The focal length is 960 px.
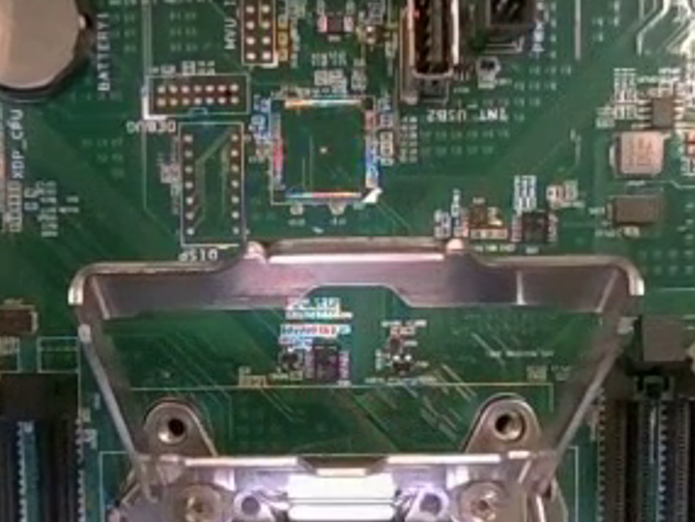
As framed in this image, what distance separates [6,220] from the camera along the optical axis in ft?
0.517

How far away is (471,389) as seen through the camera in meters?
0.160

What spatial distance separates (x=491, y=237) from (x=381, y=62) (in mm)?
34

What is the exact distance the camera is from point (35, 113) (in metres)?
0.159

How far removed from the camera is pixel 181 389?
0.158 metres

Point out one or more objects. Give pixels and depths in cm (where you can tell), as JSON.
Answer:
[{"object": "round coin battery", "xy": [25, 25], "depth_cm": 15.4}, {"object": "cpu cover", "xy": [359, 281]}, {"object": "green motherboard", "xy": [518, 154], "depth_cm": 16.2}]

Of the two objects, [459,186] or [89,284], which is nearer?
[89,284]

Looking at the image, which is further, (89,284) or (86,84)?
(86,84)

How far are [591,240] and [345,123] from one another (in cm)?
4.4

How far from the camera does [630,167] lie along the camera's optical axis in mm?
160

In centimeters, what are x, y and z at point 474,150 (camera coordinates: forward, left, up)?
(16.2, -2.0, 1.8)

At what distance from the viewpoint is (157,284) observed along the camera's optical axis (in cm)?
10.1

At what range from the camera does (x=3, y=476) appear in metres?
0.152

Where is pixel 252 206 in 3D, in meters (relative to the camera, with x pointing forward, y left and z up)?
(0.160, 0.016, 0.009)

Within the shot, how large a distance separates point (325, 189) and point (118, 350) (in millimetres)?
43

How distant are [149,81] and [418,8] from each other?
1.75 inches

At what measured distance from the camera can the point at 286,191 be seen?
16.0 centimetres
